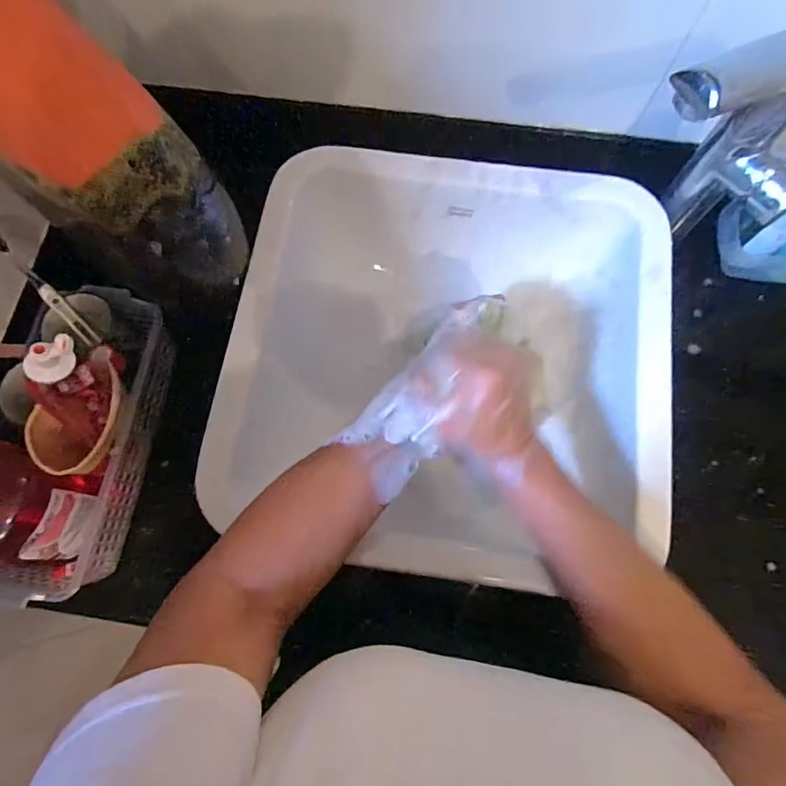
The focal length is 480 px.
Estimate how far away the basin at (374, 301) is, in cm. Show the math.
Edge pixels: (217, 378), (670, 375)
Actual span: about 43.9 cm
Span in the image = sqrt((670 - 217)^2 + (378 - 375)^2) = 453 px
Depth = focal length * actual span / span in the image = 480 * 43.9 / 453 = 46.5 cm
